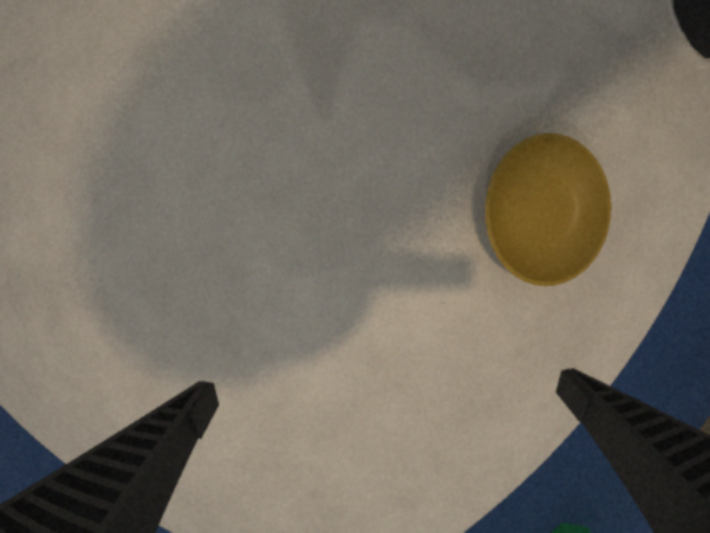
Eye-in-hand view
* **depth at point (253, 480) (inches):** 11.6
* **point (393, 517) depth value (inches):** 12.1
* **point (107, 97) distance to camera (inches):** 8.2
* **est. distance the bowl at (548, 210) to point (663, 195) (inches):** 5.3
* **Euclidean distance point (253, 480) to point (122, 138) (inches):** 12.7
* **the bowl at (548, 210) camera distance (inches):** 9.0
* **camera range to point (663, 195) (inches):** 8.9
